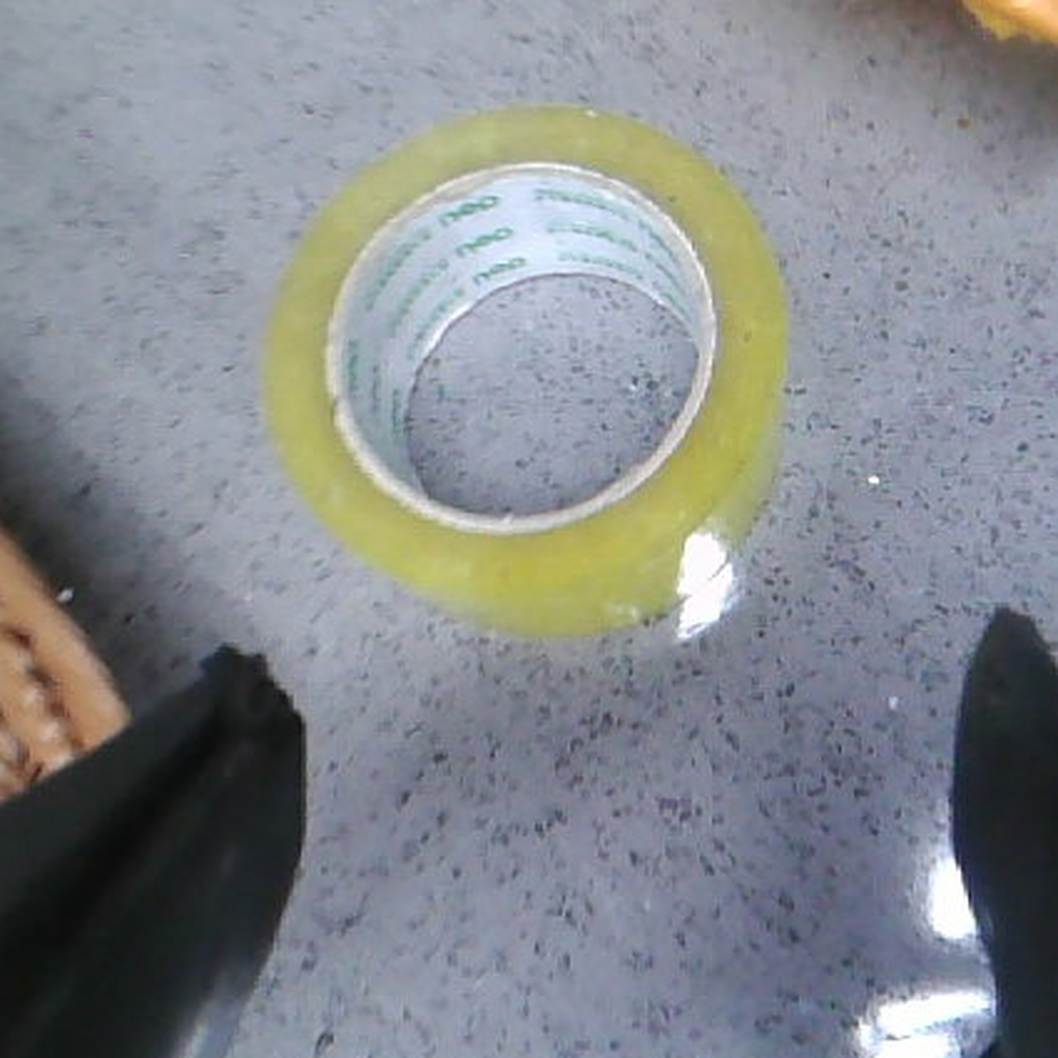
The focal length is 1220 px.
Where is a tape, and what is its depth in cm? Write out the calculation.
Position in the image: (499, 200)
Opposite edges: (267, 370), (785, 370)
Size in the image = 785 - 267 = 518 px
Real size ≈ 10.8 cm
Distance = focal length × real size / size in the image = 1220 × 10.8 / 518 = 25.4 cm
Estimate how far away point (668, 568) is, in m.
0.247
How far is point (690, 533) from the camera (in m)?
0.239
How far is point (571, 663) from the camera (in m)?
0.280
